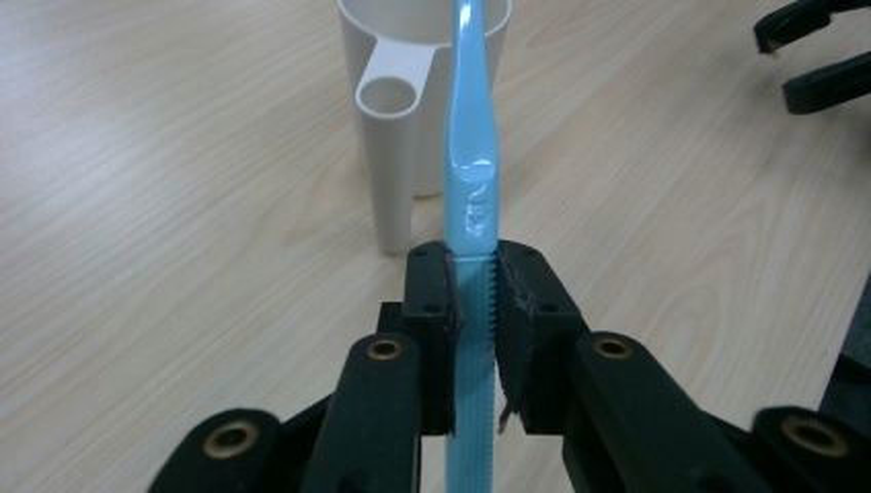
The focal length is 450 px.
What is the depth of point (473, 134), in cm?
9.2
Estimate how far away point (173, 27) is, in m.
0.327
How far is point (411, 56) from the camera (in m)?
0.164
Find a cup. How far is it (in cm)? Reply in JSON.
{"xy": [420, 101], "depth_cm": 14.9}
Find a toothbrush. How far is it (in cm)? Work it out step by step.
Pixel: (471, 153)
Endpoints: (446, 246), (496, 246)
Size in pixels = 496 − 446 = 50 px
Physical size ≈ 1.1 cm
Depth = focal length × physical size ÷ size in pixels = 450 × 1.1 ÷ 50 = 9.9 cm
